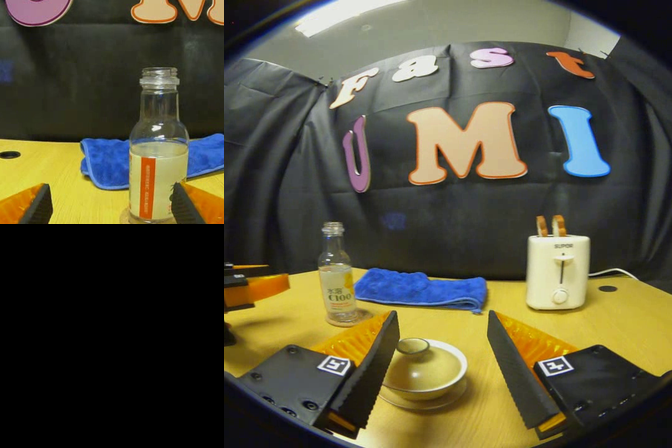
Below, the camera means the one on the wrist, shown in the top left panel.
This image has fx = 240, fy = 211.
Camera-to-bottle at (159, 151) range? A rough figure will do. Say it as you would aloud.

Twenty centimetres

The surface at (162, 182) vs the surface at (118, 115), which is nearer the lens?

The surface at (162, 182)

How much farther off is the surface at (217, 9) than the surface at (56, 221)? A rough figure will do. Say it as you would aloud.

Twenty-seven centimetres

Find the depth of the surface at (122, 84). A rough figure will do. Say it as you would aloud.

Fifty-seven centimetres

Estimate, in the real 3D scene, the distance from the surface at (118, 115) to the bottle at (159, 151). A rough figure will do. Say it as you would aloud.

Thirty-nine centimetres

